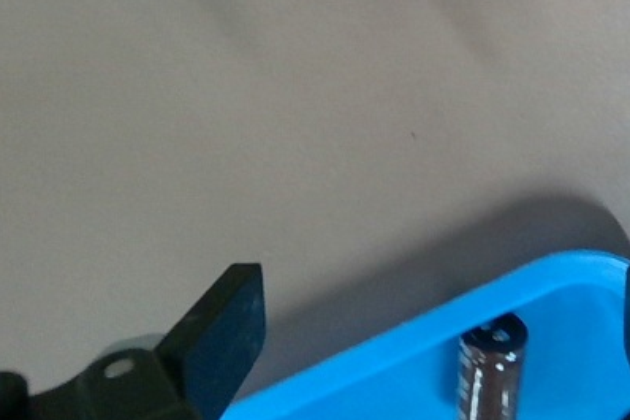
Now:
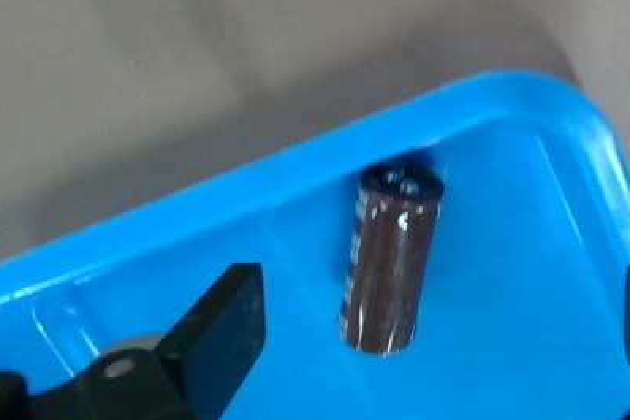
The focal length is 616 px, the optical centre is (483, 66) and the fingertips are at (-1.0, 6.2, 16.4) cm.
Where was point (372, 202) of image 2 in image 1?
[474, 354]
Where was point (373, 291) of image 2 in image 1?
out of view
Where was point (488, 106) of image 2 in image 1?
[557, 279]
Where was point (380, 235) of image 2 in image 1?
[483, 378]
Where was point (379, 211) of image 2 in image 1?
[480, 361]
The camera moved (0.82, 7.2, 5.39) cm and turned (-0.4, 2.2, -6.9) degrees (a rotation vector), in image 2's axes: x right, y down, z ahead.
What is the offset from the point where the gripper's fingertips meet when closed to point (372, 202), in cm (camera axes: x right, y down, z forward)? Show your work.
Same point in image 1: (474, 354)
Lens distortion: small
With the camera's turn undone = (474, 354) rotated by (0.4, -2.2, 6.9) degrees = (416, 345)
Parallax in y = 345 - 202 = 143 px
Pixels from centre = 345 - 66 = 279 px
Depth = (focal length · move down - pixels from centre · move ahead) / parallax = (616 · 7.2 - 279 · 5.39) / 143 = (4435.2 - 1503.81) / 143 = 2931.39 / 143 = 20.5 cm
Right of the camera = (x - centre x) · depth / focal length = (372 - 483) · 20.5 / 616 = -3.7 cm
Down from the camera = (y - centre y) · depth / focal length = (202 - 66) · 20.5 / 616 = 4.5 cm
From the fingertips = (right, down, depth) - fingertips = (-3.7, 4.5, 20.5) - (-1.0, 6.2, 16.4) = (-2.7, -1.7, 4.1) cm
Between the fingers? no
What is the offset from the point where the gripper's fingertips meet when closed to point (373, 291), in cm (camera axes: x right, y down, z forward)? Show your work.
Same point in image 1: out of view, so can't triangulate
Depth by eye ≈ 20.8 cm
Right of the camera = (x - centre x) · depth / focal length = (373 - 483) · 20.8 / 616 = -3.7 cm
Down from the camera = (y - centre y) · depth / focal length = (291 - 66) · 20.8 / 616 = 7.6 cm
From the fingertips = (right, down, depth) - fingertips = (-3.7, 7.6, 20.8) - (-1.0, 6.2, 16.4) = (-2.7, 1.4, 4.4) cm
Between the fingers? no
